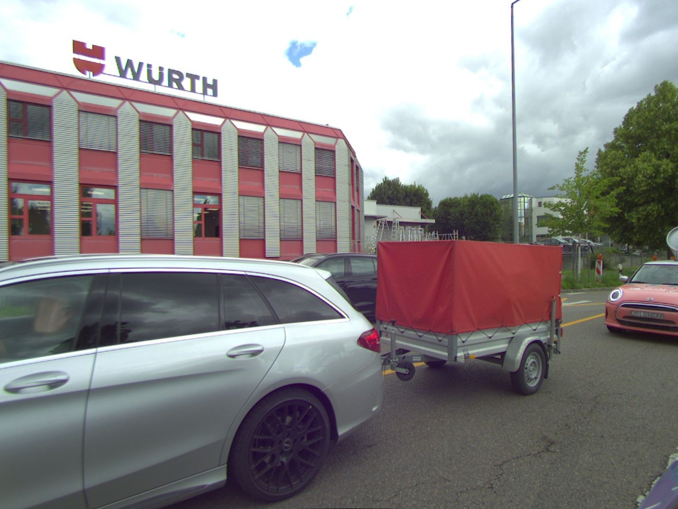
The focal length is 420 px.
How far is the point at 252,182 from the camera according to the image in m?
20.7

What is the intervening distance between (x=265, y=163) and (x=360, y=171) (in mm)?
9378

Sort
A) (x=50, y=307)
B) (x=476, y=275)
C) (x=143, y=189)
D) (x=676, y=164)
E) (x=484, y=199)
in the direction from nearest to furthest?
(x=50, y=307) < (x=476, y=275) < (x=143, y=189) < (x=676, y=164) < (x=484, y=199)

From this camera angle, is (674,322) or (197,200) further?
(197,200)

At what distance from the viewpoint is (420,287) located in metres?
4.43

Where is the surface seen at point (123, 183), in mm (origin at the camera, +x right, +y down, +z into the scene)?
(-8785, -2810, 17477)

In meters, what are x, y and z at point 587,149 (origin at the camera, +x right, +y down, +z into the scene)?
(11.65, -4.74, 19.28)

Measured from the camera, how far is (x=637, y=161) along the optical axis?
76.5 feet

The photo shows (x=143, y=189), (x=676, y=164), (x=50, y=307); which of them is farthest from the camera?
(x=676, y=164)

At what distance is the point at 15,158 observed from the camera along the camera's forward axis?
1566cm

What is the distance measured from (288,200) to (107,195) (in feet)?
27.0

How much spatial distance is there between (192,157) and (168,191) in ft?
6.04

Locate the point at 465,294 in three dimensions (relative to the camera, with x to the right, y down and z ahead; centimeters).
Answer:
(123, 38, 406)

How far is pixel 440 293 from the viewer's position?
13.7 ft

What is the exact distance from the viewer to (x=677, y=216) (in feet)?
77.4

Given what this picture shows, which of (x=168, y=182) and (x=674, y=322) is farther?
(x=168, y=182)

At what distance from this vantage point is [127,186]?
1753 centimetres

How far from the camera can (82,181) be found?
16.7m

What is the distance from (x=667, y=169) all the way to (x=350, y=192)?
16.9m

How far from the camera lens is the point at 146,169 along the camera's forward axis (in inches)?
712

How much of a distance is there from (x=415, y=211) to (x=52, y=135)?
47.6 metres

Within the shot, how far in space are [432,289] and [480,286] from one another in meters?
0.48
